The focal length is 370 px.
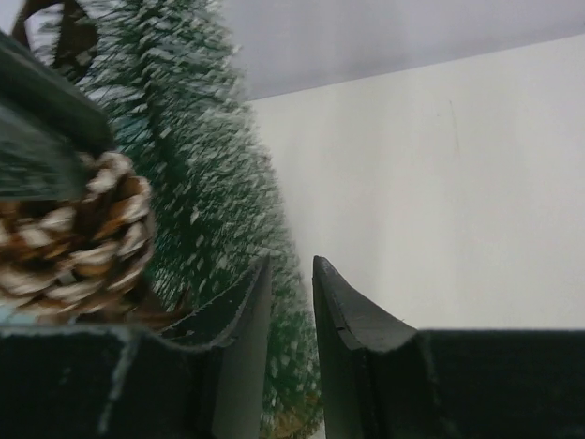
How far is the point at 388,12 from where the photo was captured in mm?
533

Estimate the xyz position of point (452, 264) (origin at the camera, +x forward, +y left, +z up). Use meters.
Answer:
(0.383, -0.168, -0.047)

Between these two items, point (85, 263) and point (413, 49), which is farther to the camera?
point (413, 49)

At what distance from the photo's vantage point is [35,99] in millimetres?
80

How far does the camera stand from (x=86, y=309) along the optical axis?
0.313 ft

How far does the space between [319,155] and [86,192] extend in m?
0.467

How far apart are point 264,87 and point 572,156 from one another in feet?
1.582

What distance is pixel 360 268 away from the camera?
0.414 meters

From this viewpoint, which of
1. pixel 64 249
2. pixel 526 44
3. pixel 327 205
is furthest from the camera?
pixel 526 44

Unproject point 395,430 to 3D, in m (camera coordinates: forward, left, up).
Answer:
(0.045, -0.013, -0.026)

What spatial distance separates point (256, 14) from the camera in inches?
22.19

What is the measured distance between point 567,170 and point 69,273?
0.478 m

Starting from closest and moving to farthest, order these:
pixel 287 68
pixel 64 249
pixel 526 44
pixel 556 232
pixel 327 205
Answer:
pixel 64 249
pixel 556 232
pixel 327 205
pixel 526 44
pixel 287 68

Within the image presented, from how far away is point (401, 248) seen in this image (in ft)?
1.351

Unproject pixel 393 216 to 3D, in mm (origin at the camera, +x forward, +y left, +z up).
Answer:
(439, -121, 4)

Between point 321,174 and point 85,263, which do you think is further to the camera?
point 321,174

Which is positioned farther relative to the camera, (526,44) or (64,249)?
(526,44)

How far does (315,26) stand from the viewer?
1.855 ft

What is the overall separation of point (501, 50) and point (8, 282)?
0.653 metres

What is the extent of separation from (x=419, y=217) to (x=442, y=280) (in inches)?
3.24

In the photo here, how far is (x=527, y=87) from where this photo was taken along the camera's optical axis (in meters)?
0.484

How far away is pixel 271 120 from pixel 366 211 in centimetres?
26.3

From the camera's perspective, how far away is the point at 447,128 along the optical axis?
0.488 m
